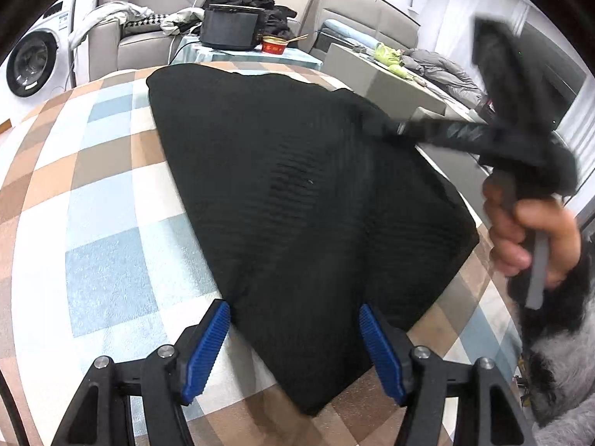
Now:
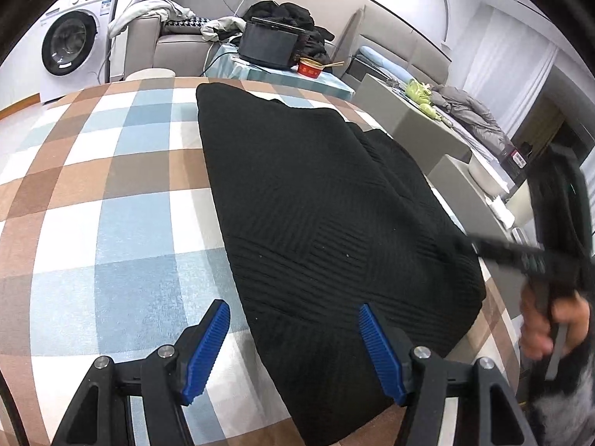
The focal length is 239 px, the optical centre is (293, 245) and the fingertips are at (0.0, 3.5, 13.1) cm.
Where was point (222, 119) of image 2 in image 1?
[175, 95]
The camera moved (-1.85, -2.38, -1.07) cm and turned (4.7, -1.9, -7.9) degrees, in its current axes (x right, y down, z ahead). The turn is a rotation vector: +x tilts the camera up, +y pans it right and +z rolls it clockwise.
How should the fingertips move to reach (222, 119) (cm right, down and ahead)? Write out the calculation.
Same point in image 1: (175, 95)
Lens distortion: too large to triangulate
Estimated depth ≈ 23.8 cm
Right of the camera ≈ -8.1 cm
Down from the camera ≈ -14.4 cm
From the fingertips = (right, down, depth) − fingertips = (-8.1, -14.4, 23.8) − (0.0, 3.5, 13.1) = (-8.1, -17.9, 10.7) cm
Is that point where the fingertips would close? no
